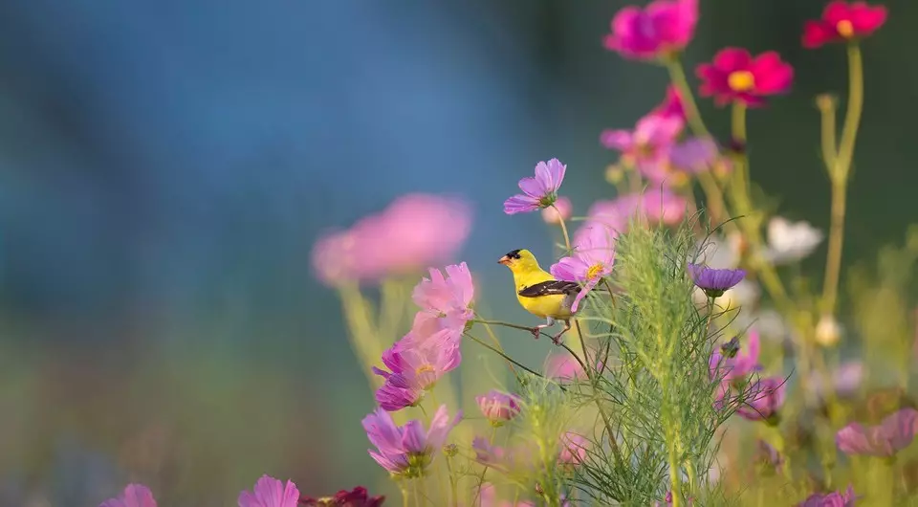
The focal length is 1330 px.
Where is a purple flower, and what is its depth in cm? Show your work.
Pixel: (407, 441)
Opposite edges: (369, 451), (461, 419)
Apparent size = √((461 − 369)² + (451 − 419)²) = 97 px
Real size ≈ 8.3 cm
Distance = focal length × real size ÷ apparent size = 1330 × 8.3 ÷ 97 = 113.8 cm
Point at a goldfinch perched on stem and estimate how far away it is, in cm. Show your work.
Pixel: (541, 291)
Opposite edges: (511, 252), (569, 329)
Apparent size = √((569 − 511)² + (329 − 252)²) = 96 px
Real size ≈ 8.4 cm
Distance = focal length × real size ÷ apparent size = 1330 × 8.4 ÷ 96 = 116.4 cm
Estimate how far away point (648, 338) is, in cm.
113.8
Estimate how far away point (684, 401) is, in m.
1.12
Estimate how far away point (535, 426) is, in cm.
108.3
